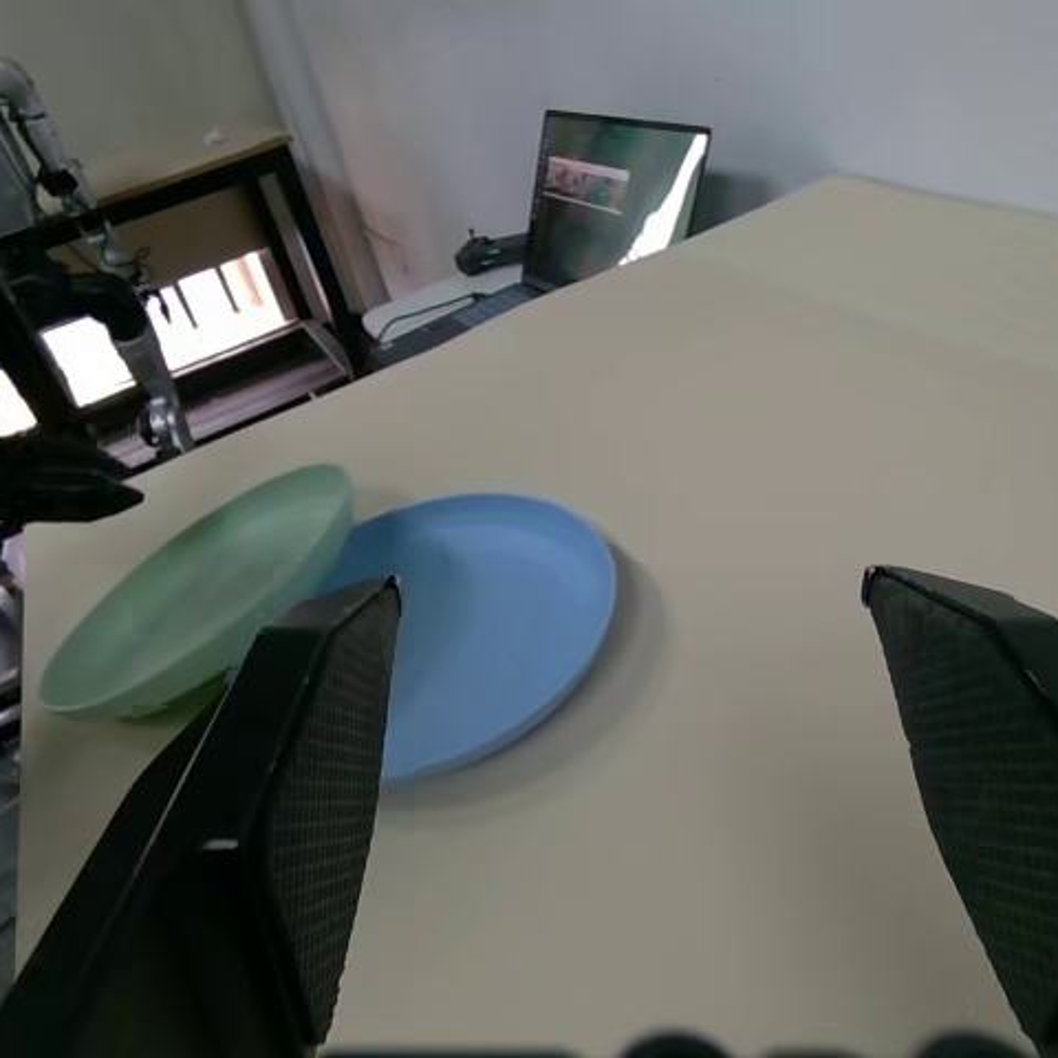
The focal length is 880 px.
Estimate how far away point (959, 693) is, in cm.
8.3
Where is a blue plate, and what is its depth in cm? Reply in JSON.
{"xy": [503, 574], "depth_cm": 41.2}
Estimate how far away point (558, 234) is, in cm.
106.4
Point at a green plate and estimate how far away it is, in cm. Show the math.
Location: (181, 622)
Edge pixels: (85, 718), (336, 467)
Apparent size = sqrt((336 - 85)^2 + (718 - 467)^2) = 355 px
Actual size ≈ 18.3 cm
Depth = focal length * actual size / apparent size = 880 * 18.3 / 355 = 45.4 cm
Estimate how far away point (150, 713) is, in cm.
41.4
